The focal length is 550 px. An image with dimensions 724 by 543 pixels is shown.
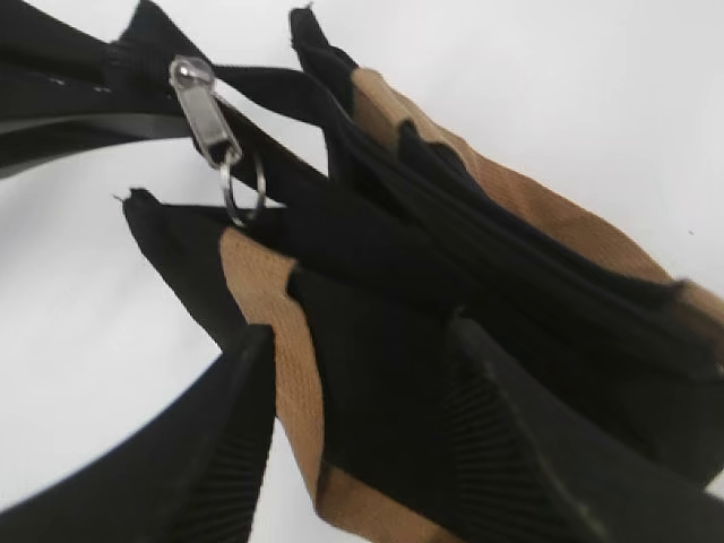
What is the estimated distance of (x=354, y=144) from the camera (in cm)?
17.0

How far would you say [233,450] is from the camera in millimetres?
85

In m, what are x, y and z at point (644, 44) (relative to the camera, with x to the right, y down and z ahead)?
(0.188, -0.139, 0.377)

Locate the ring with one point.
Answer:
(243, 187)

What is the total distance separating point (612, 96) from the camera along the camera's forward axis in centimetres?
37.1

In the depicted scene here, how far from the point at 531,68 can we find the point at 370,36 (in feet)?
0.390

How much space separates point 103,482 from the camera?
6.6cm

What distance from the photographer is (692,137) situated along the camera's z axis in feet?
1.143

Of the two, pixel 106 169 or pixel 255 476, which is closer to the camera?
pixel 255 476

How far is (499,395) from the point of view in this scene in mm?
88

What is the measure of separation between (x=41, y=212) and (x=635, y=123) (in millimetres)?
406

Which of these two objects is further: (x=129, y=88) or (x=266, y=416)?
(x=129, y=88)

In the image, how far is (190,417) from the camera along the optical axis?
0.266 ft

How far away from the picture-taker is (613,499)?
0.062 meters

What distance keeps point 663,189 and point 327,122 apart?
0.852 feet

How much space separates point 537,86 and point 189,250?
0.937 feet

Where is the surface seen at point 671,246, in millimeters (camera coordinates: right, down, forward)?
(183, -3, 334)

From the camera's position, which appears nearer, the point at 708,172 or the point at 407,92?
the point at 708,172
